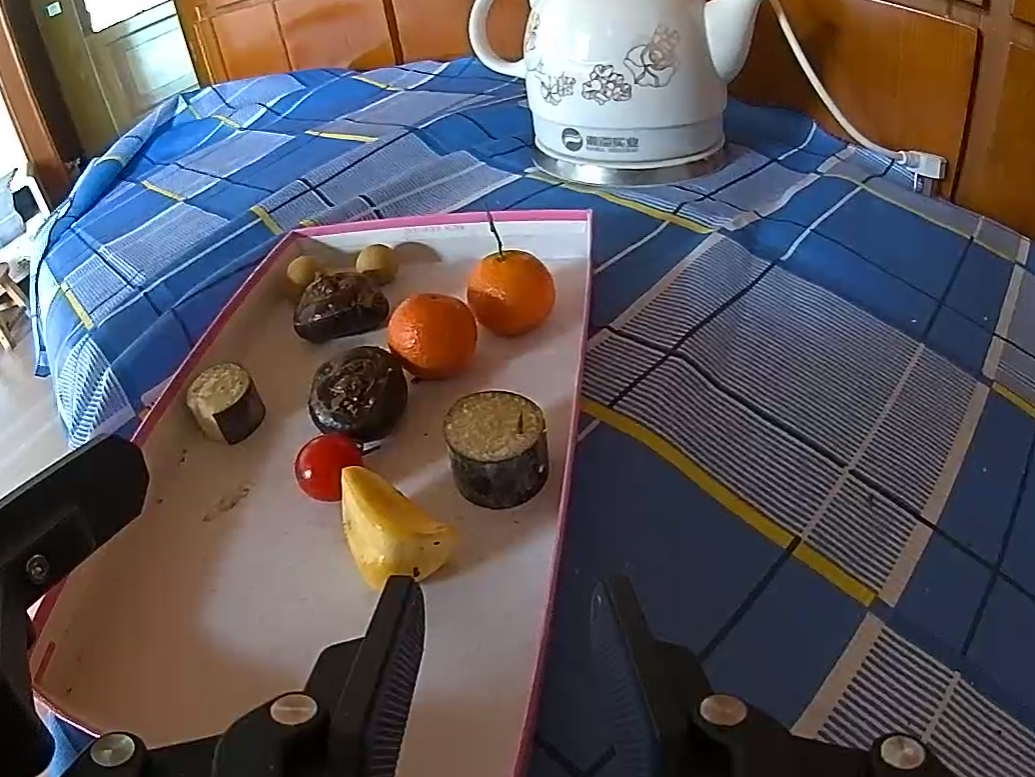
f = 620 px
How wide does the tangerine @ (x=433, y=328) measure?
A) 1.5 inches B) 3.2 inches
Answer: A
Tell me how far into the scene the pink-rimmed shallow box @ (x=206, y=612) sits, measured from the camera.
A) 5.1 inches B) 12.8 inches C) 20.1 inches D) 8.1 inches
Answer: D
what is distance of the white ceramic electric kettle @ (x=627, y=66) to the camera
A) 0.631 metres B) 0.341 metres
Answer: B
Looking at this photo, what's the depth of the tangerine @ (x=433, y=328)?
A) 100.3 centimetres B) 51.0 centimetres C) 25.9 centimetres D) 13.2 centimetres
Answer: C
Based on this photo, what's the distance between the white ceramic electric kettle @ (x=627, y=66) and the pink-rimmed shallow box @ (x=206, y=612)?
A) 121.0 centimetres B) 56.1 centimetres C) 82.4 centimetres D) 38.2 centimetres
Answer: D
